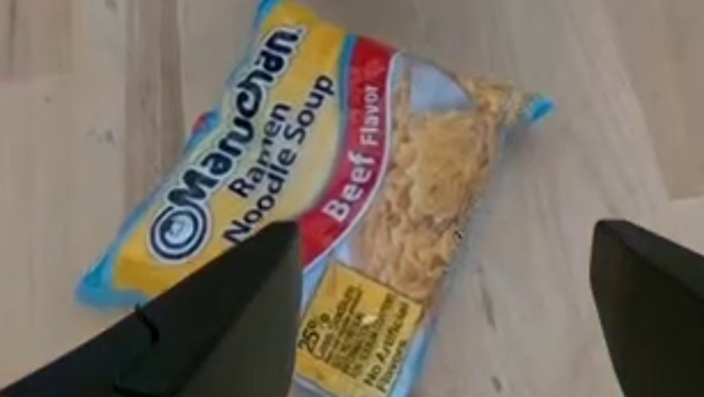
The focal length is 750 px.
| more distant: pixel 590,1 or pixel 395,134 | pixel 590,1 |
| estimated depth of pixel 198,60 | 314 millimeters |
| camera range to pixel 352,65 | 266 millimeters |
| pixel 267,81 z-depth | 267 millimeters |
| pixel 663,386 depth | 86 millimeters |
